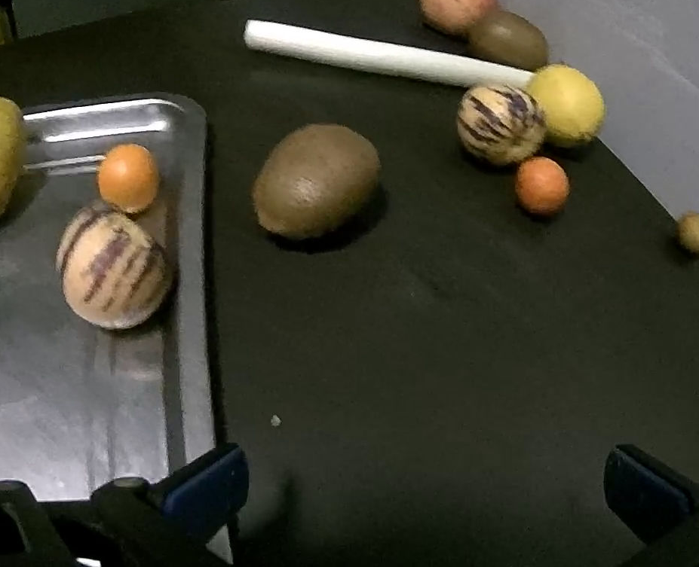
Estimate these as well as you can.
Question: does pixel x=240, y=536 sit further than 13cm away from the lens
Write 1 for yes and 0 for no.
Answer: 1

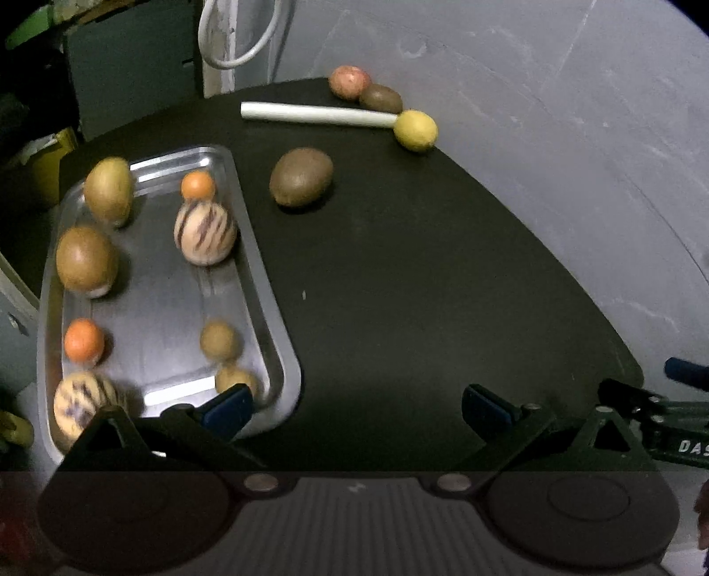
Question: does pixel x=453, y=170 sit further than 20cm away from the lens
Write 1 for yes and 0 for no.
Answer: 1

